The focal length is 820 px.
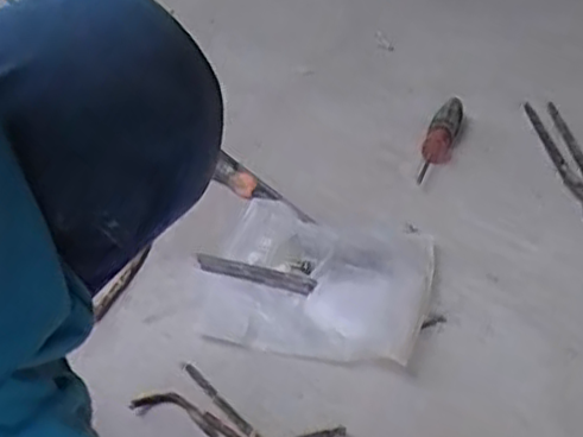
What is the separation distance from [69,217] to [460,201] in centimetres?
58.1

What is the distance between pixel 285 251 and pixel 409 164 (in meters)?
0.196

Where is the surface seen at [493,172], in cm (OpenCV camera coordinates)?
(22.1, -5.0, 88.8)

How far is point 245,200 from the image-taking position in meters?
0.838

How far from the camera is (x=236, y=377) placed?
0.684 m

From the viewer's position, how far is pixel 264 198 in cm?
81.2

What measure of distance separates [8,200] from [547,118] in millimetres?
810

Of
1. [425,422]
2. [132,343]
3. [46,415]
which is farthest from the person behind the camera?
[132,343]

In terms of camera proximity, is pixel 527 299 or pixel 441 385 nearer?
pixel 441 385

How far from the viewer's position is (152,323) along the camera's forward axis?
726 millimetres

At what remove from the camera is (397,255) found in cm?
75.9

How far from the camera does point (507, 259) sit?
79.4cm

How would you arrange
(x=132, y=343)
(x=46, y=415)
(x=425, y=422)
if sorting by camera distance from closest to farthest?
(x=46, y=415) → (x=425, y=422) → (x=132, y=343)

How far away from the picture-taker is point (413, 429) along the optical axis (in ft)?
2.103

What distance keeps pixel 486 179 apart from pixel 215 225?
11.63 inches

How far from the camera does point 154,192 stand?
0.347m

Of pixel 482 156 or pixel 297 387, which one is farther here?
pixel 482 156

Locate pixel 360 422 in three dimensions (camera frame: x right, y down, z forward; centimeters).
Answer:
(5.5, 16.2, 64.9)

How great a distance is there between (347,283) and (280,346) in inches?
3.57

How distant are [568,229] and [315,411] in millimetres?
332

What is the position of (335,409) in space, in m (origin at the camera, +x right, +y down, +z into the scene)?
(0.035, 0.154, 0.660)

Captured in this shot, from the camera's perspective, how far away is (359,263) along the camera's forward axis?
2.493 ft

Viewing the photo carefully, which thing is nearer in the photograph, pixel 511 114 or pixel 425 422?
pixel 425 422
